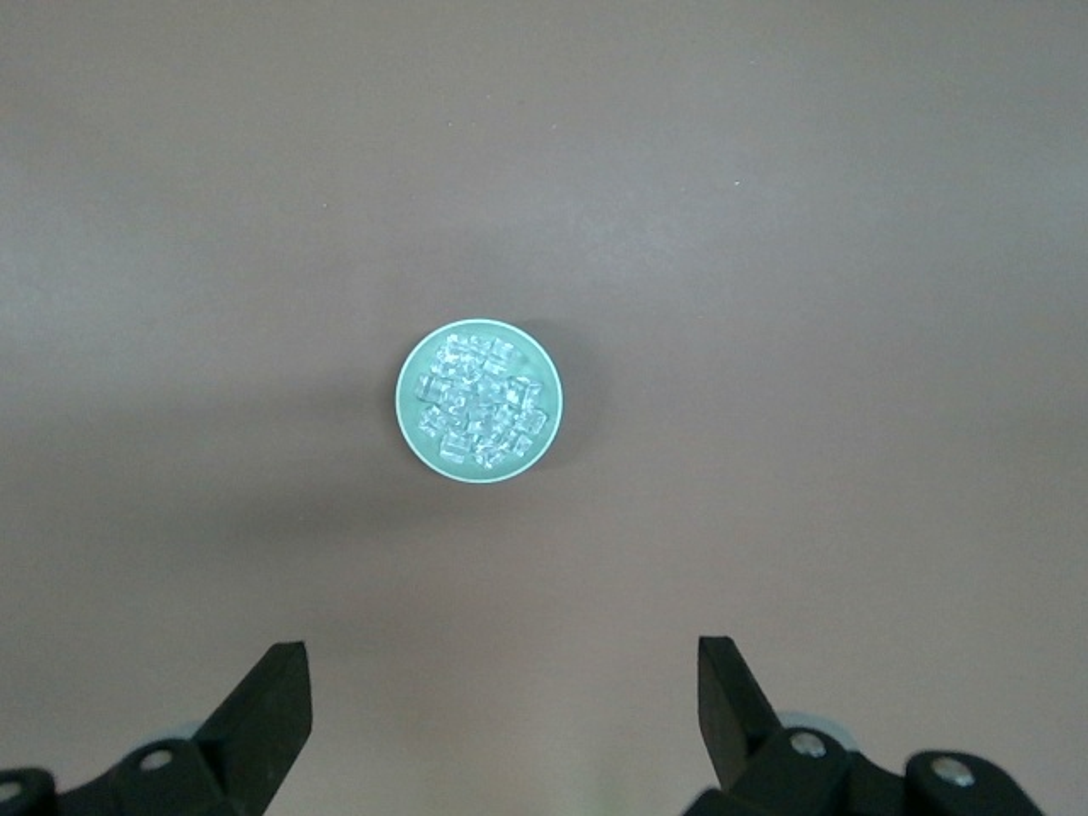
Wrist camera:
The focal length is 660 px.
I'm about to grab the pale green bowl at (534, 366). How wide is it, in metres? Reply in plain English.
The physical width of the pale green bowl at (534, 366) comes out to 0.137 metres.
